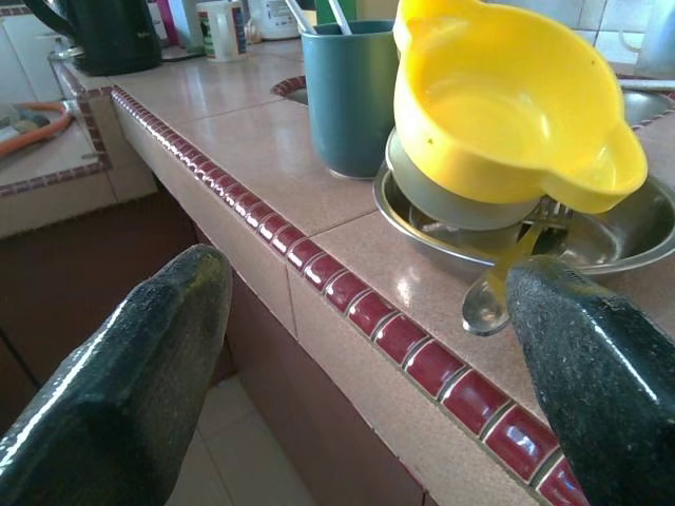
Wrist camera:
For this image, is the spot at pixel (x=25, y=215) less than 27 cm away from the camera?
no
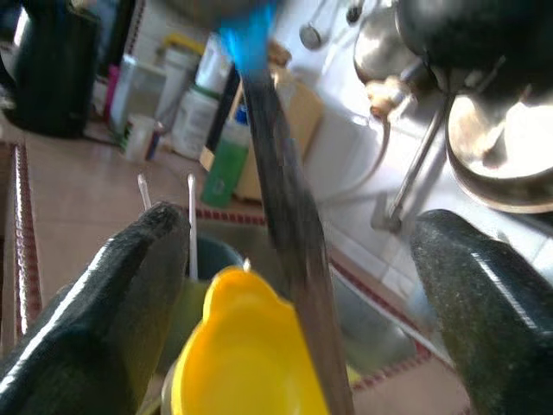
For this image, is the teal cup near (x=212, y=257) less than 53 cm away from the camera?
yes
